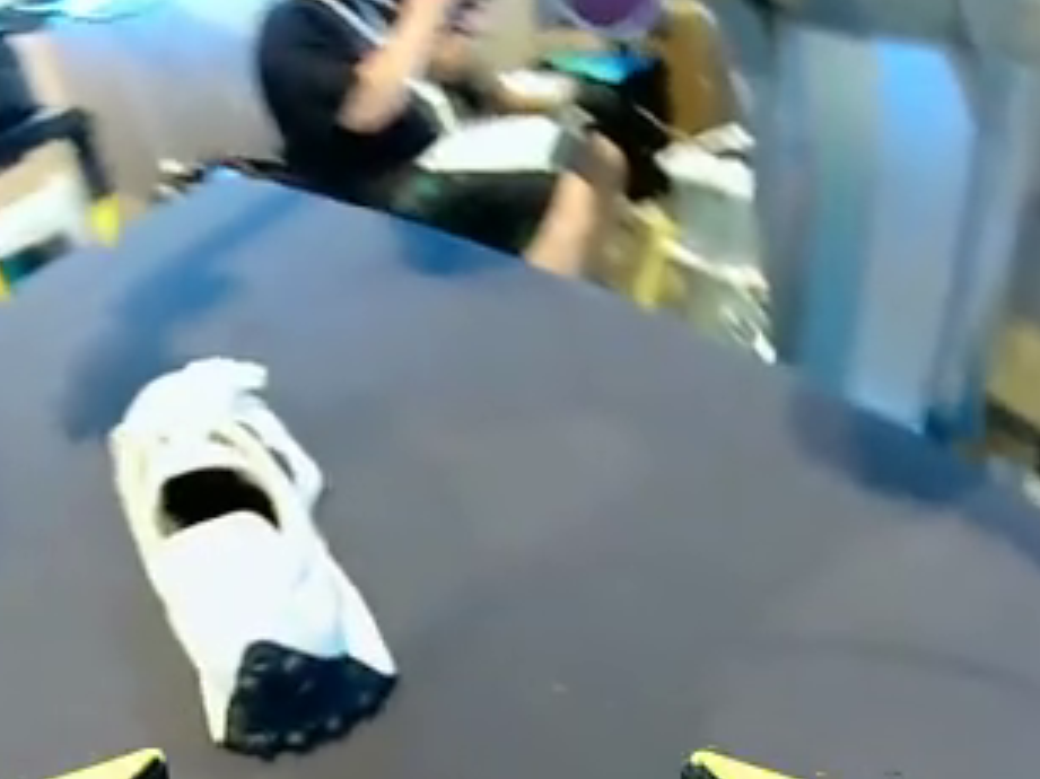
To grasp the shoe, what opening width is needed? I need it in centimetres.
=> Around 7.5 cm.
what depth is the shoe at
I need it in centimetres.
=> Around 34.4 cm.
